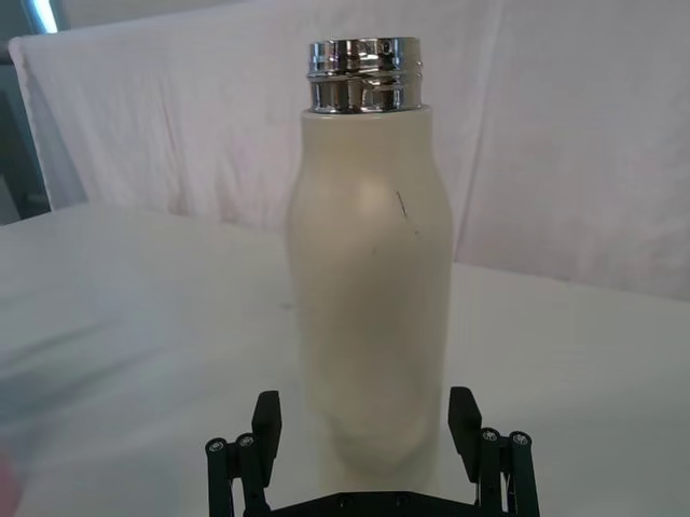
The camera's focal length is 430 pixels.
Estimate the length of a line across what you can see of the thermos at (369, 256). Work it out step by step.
Actual size: about 17.4 cm
Endpoints: (369, 39), (369, 471)
Size in pixels = 471 - 39 = 432 px
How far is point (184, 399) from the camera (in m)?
0.307
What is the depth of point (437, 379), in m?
0.189
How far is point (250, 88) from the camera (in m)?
0.591
